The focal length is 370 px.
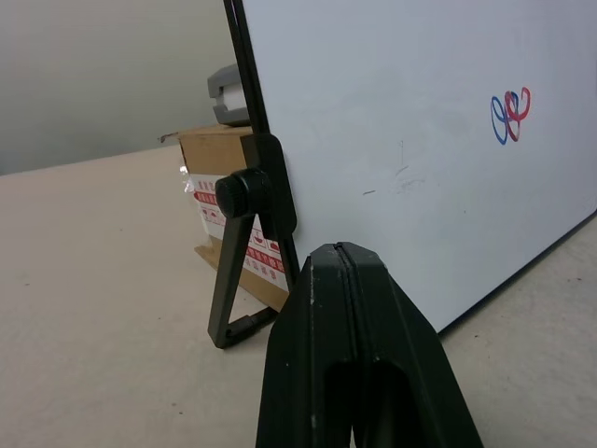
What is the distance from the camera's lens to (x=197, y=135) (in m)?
0.208

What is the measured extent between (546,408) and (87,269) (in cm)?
32.3

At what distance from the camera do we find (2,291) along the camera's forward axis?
28.7 cm

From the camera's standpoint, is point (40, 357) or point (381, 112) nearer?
point (381, 112)

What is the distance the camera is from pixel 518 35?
192mm

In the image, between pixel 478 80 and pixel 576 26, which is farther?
pixel 576 26

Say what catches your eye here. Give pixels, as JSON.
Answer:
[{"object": "cardboard box", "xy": [216, 174]}]

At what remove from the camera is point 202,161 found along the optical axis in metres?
0.219

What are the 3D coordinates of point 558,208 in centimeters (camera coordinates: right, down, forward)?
(17.3, -1.1, 24.3)

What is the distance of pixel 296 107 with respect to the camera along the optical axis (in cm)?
12.4

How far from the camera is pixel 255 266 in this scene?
0.213m

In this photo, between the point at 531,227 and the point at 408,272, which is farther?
the point at 531,227

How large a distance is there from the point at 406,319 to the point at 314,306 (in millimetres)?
17

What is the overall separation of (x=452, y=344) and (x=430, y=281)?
0.136 ft

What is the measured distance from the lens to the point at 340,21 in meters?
0.130

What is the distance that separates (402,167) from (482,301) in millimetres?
112

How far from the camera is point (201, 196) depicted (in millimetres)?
243

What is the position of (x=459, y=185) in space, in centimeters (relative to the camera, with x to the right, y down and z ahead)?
(7.8, -1.9, 17.7)
